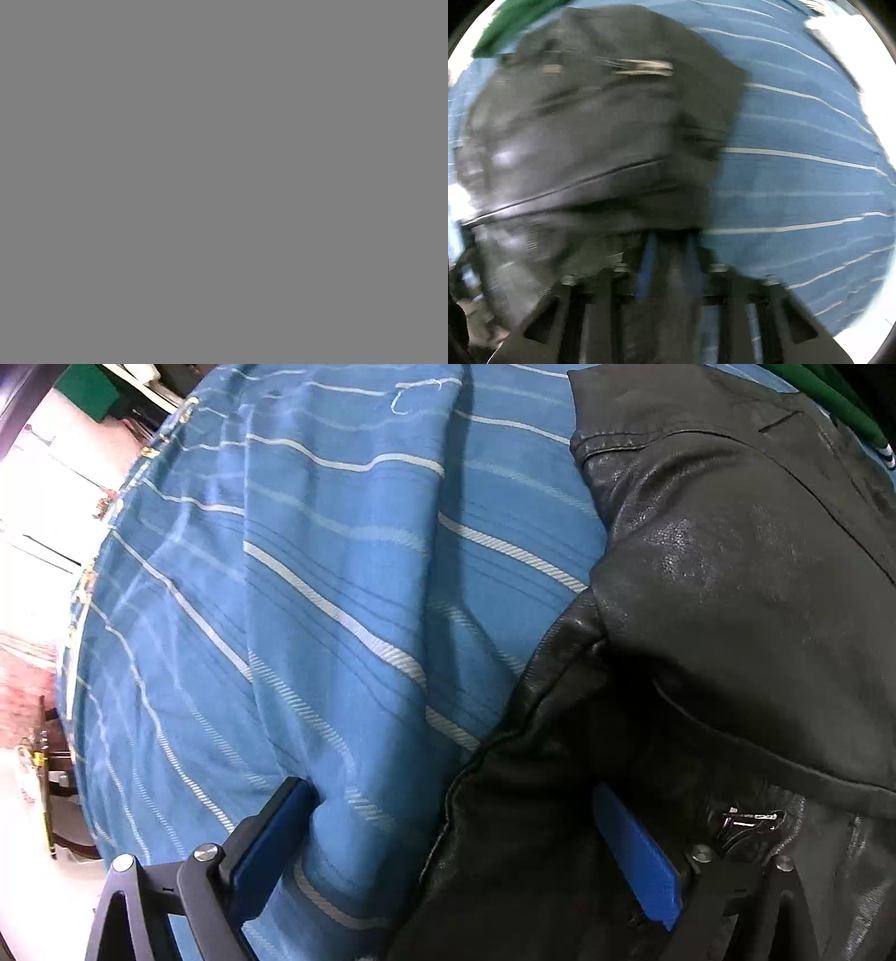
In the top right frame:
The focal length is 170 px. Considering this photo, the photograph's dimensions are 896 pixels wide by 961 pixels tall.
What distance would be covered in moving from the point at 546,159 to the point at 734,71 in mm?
173

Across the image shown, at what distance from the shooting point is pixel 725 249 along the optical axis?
0.483 feet

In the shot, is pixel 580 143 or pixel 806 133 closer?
pixel 580 143

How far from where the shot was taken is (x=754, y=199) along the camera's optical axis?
5.59 inches

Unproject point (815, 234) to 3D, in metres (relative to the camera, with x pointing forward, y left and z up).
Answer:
(0.143, -0.167, -0.054)

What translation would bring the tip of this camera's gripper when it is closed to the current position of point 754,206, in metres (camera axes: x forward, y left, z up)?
(0.013, -0.072, 0.021)

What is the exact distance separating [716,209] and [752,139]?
0.072 m

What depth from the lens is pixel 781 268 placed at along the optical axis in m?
0.147

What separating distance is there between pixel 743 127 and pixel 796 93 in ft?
0.300

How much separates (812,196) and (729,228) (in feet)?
0.344

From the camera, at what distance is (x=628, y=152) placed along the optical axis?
103mm

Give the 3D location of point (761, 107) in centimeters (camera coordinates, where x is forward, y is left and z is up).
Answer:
(13.4, -8.4, 7.9)

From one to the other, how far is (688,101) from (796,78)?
154mm

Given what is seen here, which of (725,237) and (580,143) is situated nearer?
(580,143)

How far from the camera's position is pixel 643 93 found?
0.102m

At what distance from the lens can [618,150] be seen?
0.102 metres

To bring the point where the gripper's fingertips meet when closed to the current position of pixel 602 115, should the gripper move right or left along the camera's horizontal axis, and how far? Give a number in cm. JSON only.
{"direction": "left", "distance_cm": 4.7}

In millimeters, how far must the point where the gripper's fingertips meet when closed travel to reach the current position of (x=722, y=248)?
52

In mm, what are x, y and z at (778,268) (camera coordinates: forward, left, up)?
(147, -116, -87)

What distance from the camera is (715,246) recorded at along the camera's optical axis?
14.7 cm

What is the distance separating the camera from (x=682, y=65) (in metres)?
0.112

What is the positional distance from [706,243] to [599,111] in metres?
0.138

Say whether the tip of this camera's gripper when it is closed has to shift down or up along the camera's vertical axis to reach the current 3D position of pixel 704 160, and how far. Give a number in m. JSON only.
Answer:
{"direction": "up", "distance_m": 0.058}

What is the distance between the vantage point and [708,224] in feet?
0.478
